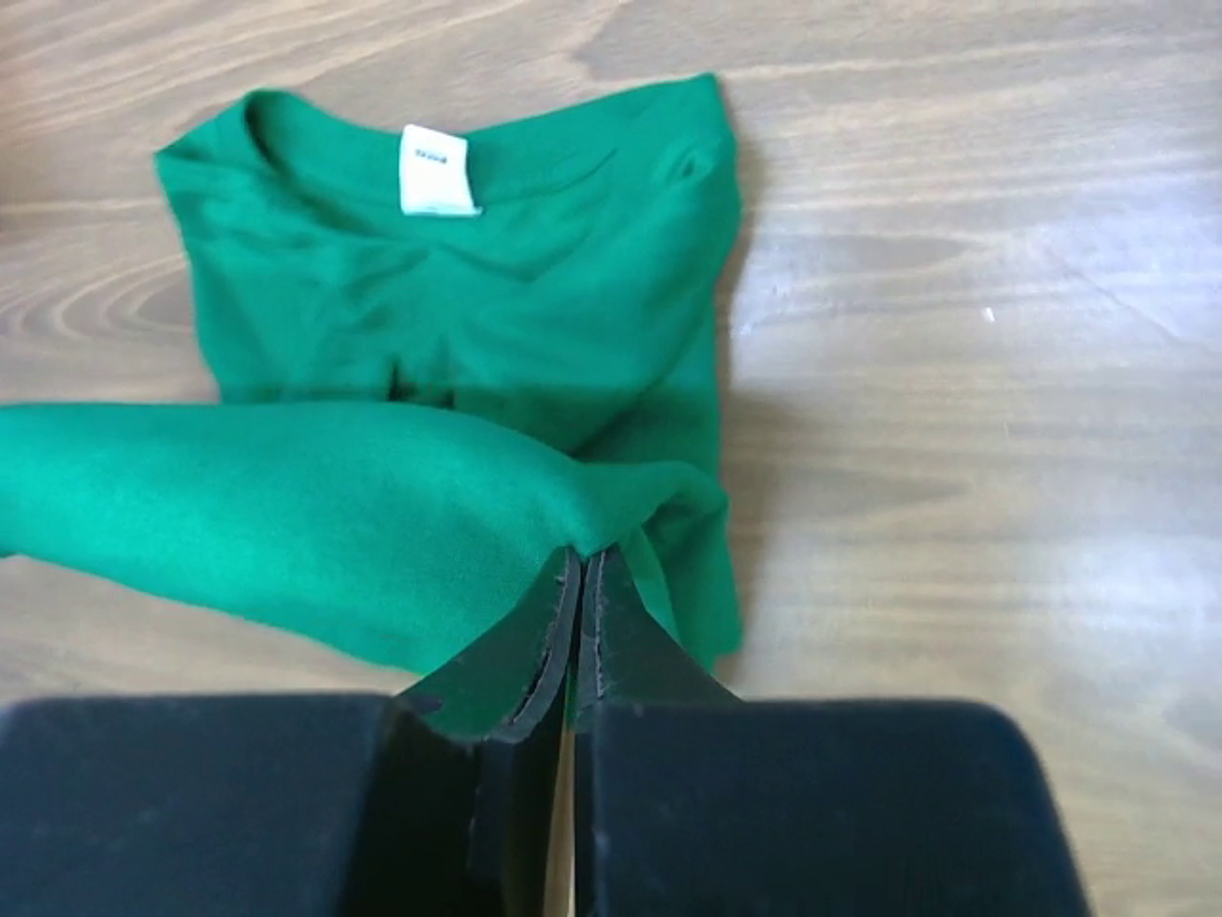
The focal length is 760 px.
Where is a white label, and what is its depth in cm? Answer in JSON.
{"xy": [434, 186], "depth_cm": 26.6}
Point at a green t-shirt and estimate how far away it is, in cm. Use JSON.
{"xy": [461, 396], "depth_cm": 28.3}
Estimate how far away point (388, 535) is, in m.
0.162
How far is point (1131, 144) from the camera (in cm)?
19.8
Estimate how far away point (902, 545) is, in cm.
24.2
